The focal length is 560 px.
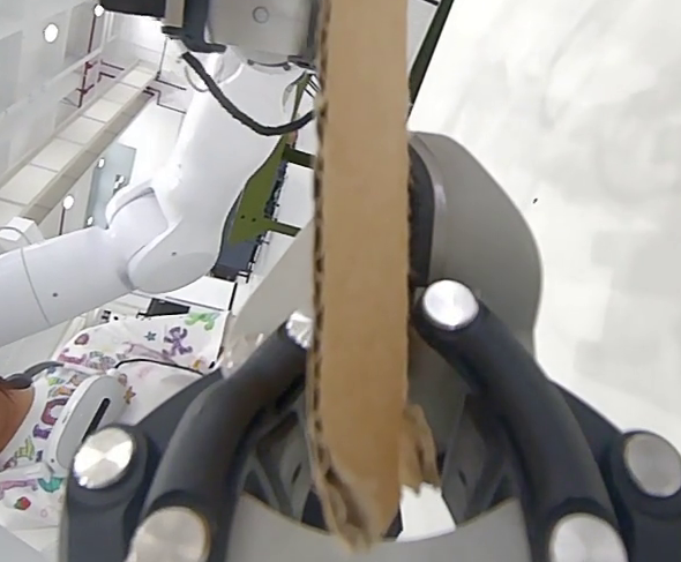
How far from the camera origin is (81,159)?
5.885 m

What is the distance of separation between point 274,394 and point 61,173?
6471mm

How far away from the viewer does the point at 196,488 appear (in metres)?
0.070

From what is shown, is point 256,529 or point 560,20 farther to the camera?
point 560,20

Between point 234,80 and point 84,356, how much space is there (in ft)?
2.668

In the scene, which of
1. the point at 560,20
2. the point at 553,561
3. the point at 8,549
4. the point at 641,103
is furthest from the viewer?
the point at 8,549

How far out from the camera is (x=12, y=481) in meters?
0.916

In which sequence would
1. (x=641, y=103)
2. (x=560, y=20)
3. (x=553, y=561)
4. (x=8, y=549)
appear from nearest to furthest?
(x=553, y=561) < (x=641, y=103) < (x=560, y=20) < (x=8, y=549)

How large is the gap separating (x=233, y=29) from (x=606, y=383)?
0.265m

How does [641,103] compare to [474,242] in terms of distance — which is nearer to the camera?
[474,242]

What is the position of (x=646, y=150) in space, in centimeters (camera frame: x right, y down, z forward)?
(15.5, -6.6, 25.7)

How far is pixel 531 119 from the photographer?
0.386 m

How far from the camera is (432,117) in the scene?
2.024 feet

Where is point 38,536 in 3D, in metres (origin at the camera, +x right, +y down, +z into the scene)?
(-0.434, 0.360, 0.905)

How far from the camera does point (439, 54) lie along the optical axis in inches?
24.85

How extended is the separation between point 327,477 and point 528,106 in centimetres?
38.2

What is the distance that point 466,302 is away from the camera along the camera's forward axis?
87 millimetres

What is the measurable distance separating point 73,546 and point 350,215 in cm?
5.0

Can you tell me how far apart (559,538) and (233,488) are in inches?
1.47

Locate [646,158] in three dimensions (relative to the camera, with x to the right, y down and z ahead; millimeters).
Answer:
(155, -61, 257)

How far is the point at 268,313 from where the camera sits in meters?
0.097

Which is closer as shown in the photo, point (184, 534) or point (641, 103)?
point (184, 534)

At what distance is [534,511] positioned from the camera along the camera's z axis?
6.7 cm
